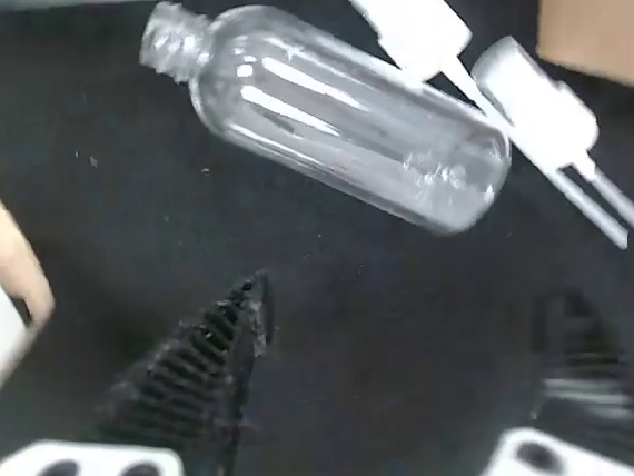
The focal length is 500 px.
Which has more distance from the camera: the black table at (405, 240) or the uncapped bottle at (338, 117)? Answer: That would be the black table.
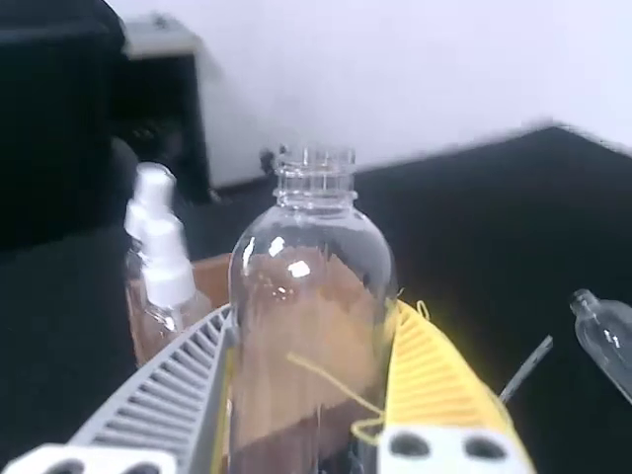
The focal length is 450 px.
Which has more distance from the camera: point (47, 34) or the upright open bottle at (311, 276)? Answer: That would be point (47, 34).
